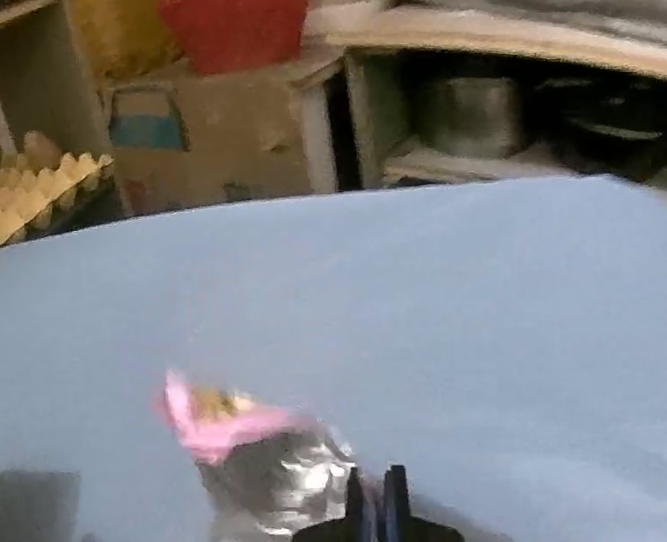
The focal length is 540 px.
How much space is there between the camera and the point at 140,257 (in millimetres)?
351

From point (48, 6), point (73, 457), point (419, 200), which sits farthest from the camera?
point (48, 6)

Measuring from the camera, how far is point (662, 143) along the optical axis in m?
0.583

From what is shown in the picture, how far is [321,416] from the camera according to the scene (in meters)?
0.223

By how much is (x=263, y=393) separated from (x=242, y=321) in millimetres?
54

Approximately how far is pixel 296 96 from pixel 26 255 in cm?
32.5

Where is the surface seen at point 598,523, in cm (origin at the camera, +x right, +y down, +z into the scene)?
(9.5, 8.9, 15.9)

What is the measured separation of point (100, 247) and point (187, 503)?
237 millimetres

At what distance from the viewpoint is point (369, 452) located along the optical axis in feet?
0.670

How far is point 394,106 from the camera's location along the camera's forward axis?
2.398ft

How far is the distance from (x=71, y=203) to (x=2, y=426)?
50.3 centimetres

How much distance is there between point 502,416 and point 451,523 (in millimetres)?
54

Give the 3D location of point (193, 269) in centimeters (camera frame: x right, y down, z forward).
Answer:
(-8.8, -0.2, 32.8)

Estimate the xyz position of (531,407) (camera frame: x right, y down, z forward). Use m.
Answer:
(0.083, 0.056, 0.208)

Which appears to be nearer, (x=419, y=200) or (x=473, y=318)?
(x=473, y=318)

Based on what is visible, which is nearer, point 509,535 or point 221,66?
point 509,535

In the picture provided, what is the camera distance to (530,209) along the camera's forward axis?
329 mm

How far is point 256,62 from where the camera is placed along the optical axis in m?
0.668

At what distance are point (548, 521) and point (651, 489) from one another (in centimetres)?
4.5

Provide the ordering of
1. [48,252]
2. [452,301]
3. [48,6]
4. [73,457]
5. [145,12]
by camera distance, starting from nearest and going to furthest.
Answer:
[73,457]
[452,301]
[48,252]
[48,6]
[145,12]

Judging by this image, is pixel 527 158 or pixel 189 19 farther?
pixel 527 158

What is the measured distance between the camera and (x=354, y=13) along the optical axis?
2.579ft

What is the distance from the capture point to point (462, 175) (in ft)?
2.314
